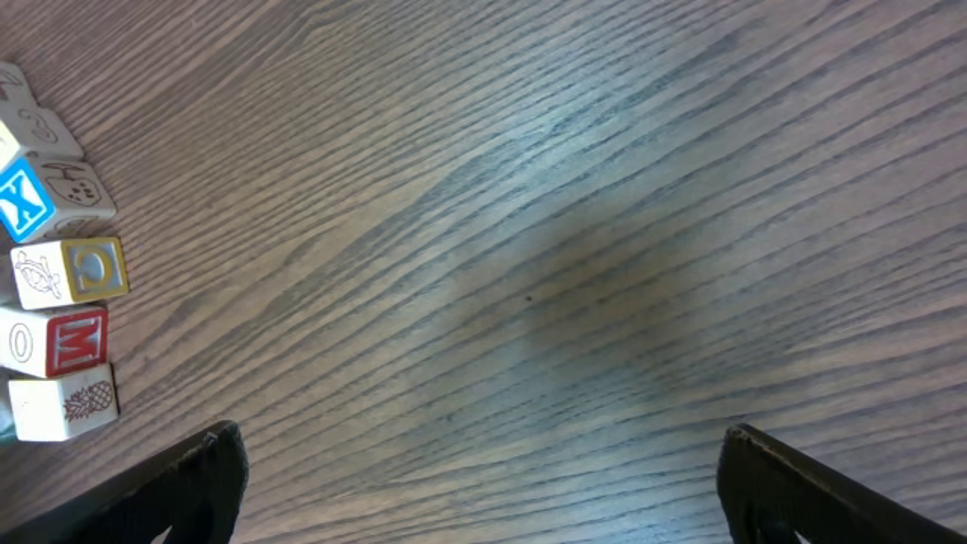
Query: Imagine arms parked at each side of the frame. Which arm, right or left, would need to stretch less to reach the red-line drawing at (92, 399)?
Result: left
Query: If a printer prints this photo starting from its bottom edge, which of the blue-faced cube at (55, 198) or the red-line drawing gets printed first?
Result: the red-line drawing
